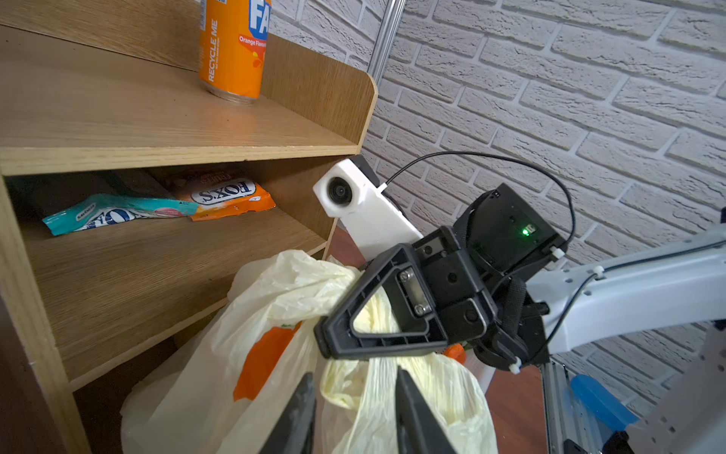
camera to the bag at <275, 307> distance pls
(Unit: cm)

13.4 cm

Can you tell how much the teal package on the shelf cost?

No, I can't tell its price from the photo.

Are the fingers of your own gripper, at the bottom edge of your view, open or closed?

Open

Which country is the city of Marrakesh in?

Morocco

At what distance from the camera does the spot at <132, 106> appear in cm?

18.3 cm

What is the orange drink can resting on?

The top wooden shelf

